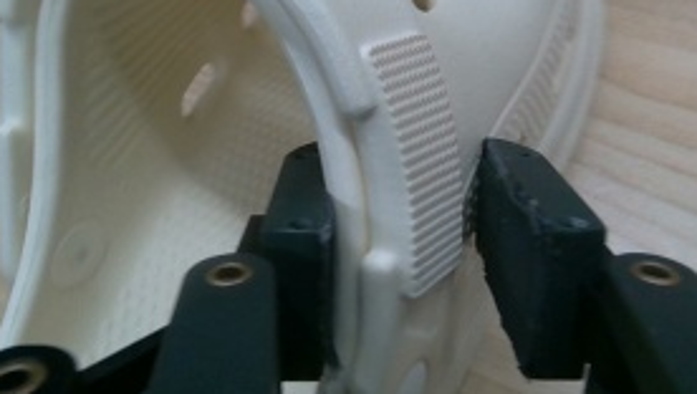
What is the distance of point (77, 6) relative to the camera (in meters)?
0.097

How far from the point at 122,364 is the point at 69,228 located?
0.251 ft

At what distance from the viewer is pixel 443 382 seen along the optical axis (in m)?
0.107

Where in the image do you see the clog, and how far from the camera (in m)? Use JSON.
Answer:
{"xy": [210, 44], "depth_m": 0.159}

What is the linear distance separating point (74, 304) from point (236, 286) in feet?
0.303

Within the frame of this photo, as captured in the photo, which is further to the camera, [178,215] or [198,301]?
[178,215]

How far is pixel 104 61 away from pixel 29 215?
41mm

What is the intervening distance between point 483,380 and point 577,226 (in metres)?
0.080

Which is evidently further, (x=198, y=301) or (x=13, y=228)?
(x=13, y=228)

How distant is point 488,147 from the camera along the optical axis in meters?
0.094

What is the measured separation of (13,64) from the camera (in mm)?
101

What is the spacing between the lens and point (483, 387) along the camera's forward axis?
13.8 cm

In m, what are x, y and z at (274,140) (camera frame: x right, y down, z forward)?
(-0.024, -0.019, 0.178)

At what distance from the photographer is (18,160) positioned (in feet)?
0.381

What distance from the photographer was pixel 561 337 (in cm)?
7.4

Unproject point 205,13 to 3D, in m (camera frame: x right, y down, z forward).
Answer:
(-0.038, -0.049, 0.144)

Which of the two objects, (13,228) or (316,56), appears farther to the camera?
(13,228)

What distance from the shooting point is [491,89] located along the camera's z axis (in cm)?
9.9
